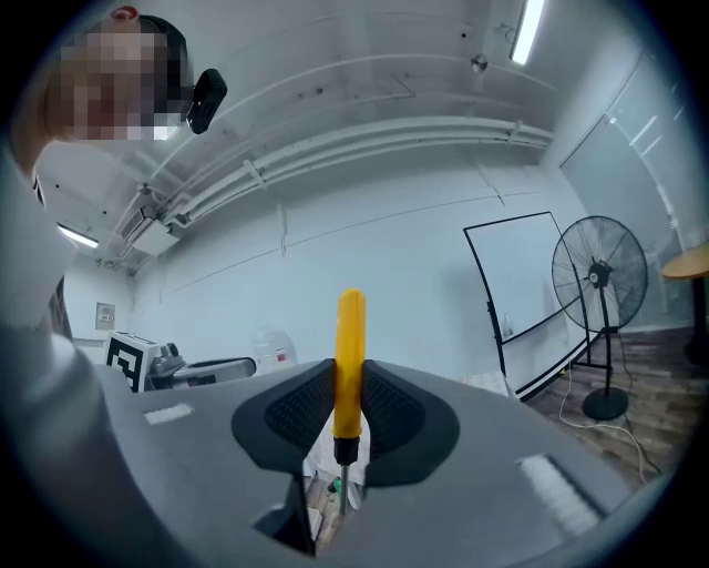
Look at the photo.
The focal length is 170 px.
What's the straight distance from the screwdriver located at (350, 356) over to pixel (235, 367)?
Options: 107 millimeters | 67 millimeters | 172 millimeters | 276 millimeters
172 millimeters
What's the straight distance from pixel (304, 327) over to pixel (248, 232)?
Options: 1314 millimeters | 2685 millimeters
1314 millimeters
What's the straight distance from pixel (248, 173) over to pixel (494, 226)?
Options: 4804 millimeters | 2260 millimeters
2260 millimeters
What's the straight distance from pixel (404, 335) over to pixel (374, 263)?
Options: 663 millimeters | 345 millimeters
663 millimeters
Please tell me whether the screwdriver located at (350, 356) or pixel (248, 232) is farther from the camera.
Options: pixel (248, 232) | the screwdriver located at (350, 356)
pixel (248, 232)
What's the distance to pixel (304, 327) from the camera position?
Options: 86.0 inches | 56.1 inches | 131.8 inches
56.1 inches
